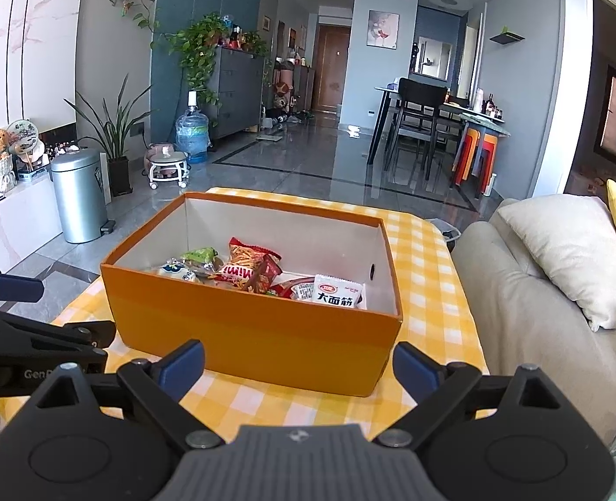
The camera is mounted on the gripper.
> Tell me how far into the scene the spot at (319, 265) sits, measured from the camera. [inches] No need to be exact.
The depth is 20 inches.
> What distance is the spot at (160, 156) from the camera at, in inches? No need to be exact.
It's roughly 75 inches from the lens.
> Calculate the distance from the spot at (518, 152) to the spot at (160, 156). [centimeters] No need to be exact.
269 centimeters
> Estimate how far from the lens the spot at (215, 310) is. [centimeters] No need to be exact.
It's roughly 28 centimeters from the lens.
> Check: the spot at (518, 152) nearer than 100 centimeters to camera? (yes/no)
no
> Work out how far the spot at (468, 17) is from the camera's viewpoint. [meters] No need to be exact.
3.42 meters or so.
